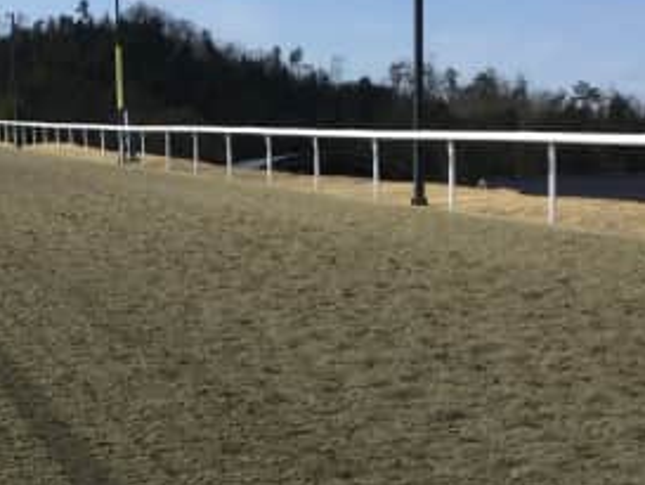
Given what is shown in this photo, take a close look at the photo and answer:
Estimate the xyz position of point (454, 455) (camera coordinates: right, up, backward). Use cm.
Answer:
(47, -75, -512)

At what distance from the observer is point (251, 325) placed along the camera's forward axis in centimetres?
813

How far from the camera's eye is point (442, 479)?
478 cm

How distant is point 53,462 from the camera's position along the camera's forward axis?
4.87 m

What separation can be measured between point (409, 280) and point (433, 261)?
1315mm

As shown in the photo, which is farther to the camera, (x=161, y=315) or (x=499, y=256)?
(x=499, y=256)

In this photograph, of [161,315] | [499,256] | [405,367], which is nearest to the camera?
[405,367]

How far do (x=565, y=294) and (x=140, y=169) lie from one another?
23.6m

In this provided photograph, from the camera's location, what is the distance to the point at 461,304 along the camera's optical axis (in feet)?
29.9

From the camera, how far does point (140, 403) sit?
5879mm

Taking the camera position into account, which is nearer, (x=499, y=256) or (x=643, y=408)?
(x=643, y=408)

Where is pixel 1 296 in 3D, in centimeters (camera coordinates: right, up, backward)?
(-203, -34, -914)

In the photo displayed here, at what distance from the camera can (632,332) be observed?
791 cm

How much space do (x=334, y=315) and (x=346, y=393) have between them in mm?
2362

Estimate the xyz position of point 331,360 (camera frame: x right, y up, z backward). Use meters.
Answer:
(0.05, -0.57, -6.99)

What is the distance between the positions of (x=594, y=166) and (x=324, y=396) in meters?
24.2

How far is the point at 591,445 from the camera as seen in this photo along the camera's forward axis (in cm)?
527

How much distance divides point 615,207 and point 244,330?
36.8 ft

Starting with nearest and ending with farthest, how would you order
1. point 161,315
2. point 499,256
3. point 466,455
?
point 466,455
point 161,315
point 499,256

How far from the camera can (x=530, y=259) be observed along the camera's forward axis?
11.7 metres

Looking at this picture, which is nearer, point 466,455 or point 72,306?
point 466,455

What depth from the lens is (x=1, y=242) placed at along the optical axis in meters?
12.8

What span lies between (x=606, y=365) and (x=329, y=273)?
413cm
